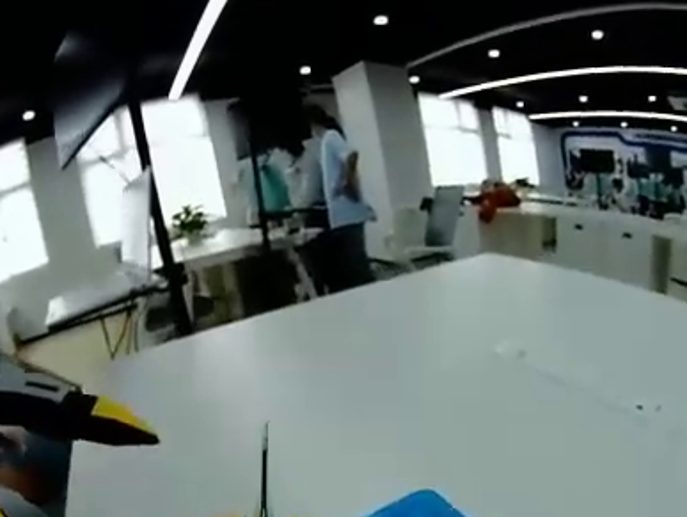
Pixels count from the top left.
Input: depth from camera for the point at (542, 160)
1. 32.6 ft
2. 20.5 ft
3. 12.8 ft
Output: 2
Input: depth from camera for the point at (36, 230)
1. 4.7 ft
2. 10.2 ft
Output: 2
Input: depth from camera for the point at (185, 141)
1. 4.1 ft
2. 7.3 ft
3. 2.3 ft
4. 12.9 ft
Output: 4
Input: depth from camera for the point at (471, 247)
1. 9.5 ft
2. 4.5 ft
Output: 1
Input: depth from camera for the point at (544, 469)
1. 0.6 ft
2. 0.9 ft
Output: 2
Input: depth from camera for the point at (522, 484)
1. 0.5 ft
2. 0.8 ft
3. 1.3 ft
Output: 2
